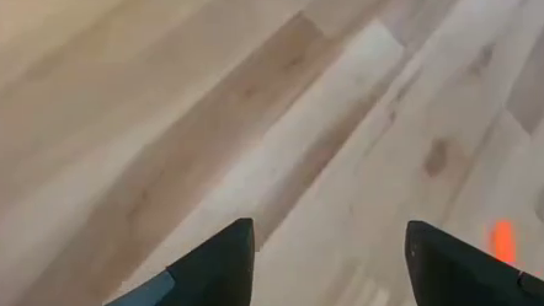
1. Judging from the image, how far is the spot at pixel (60, 68) from the spot at pixel (387, 263)?
A) 227 mm
B) 119 mm
A)
2. Estimate the camera's range to the spot at pixel (60, 68).
A) 98 mm
B) 225 mm
C) 148 mm
D) 341 mm
B)
3. The spot at pixel (479, 232) and the spot at pixel (67, 253): which is further from the camera?
A) the spot at pixel (67, 253)
B) the spot at pixel (479, 232)
B)
4. Identify whichever of the spot at pixel (387, 263) and the spot at pixel (368, 42) lies farther from the camera.
A) the spot at pixel (368, 42)
B) the spot at pixel (387, 263)
A)
5. What's the camera depth reading for the spot at pixel (517, 262)?
A) 1326 mm
B) 628 mm
C) 297 mm
C)
